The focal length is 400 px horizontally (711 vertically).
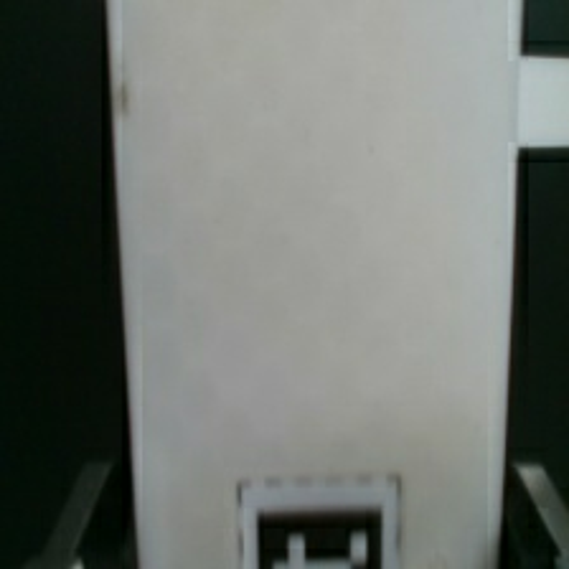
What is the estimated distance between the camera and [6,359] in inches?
8.31

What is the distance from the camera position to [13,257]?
206 millimetres

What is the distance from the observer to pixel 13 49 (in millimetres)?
196

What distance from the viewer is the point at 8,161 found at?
0.201m
